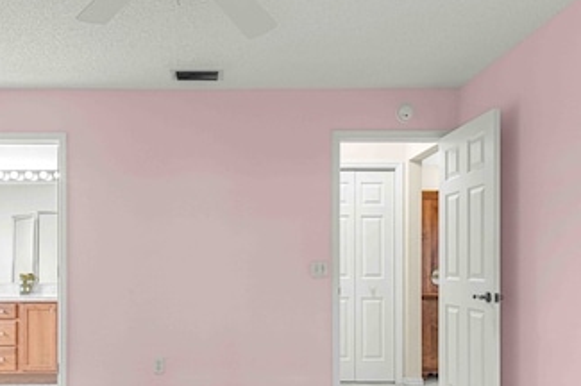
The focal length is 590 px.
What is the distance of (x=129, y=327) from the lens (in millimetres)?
4078

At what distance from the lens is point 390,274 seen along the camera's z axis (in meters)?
5.58

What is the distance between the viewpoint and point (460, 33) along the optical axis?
11.4 feet

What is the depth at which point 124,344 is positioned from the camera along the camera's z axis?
405 centimetres

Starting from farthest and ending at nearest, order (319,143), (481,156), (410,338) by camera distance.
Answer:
1. (410,338)
2. (319,143)
3. (481,156)

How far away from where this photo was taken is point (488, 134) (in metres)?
3.61

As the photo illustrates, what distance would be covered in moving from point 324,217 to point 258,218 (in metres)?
0.48

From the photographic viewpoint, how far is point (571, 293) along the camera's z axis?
304cm

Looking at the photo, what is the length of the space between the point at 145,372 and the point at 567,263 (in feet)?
9.00

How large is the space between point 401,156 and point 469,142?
177cm

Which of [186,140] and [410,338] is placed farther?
[410,338]

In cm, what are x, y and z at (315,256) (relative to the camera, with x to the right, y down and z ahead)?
(17, 47, 430)

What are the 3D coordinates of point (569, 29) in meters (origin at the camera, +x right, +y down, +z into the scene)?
(1.34, -0.78, 3.19)

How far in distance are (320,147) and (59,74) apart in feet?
6.15

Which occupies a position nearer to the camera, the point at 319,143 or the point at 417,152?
the point at 319,143

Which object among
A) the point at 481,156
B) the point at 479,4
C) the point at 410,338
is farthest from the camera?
the point at 410,338

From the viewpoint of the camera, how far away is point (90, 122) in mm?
4247

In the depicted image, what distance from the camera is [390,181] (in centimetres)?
570

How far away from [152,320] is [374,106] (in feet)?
7.34

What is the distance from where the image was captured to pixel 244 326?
13.7 ft

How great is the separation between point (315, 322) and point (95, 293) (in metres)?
1.61

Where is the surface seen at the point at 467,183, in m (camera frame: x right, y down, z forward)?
(1.09, -0.04, 3.89)
